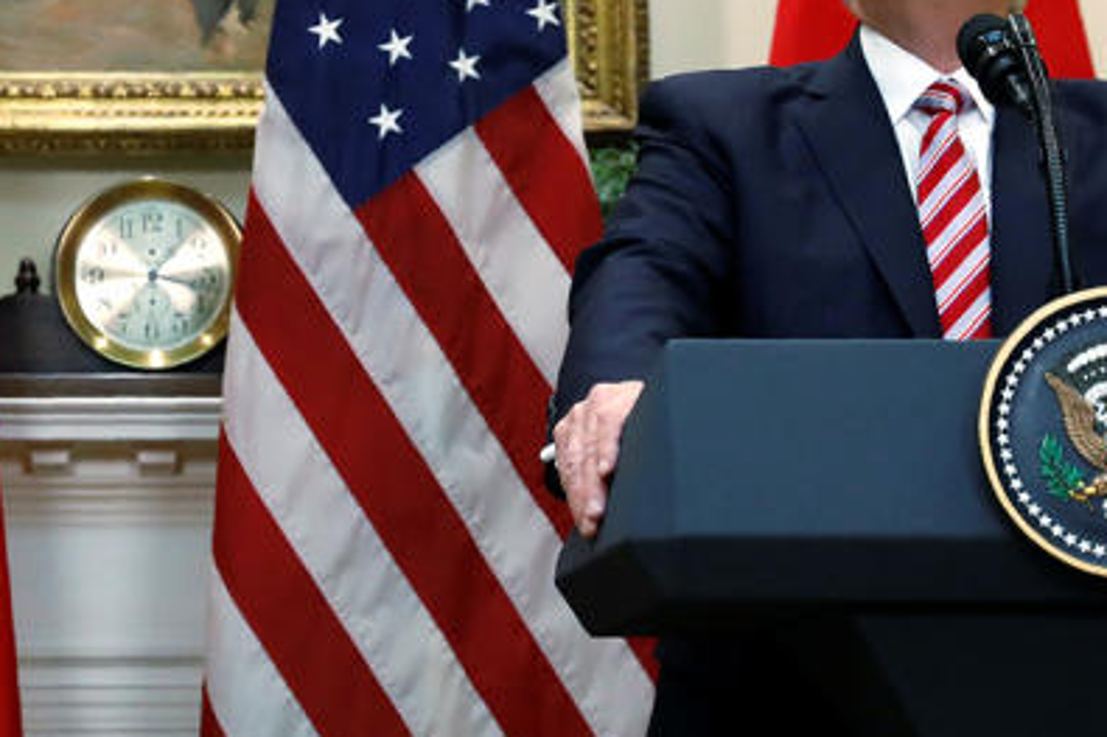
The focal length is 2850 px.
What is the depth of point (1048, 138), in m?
2.008
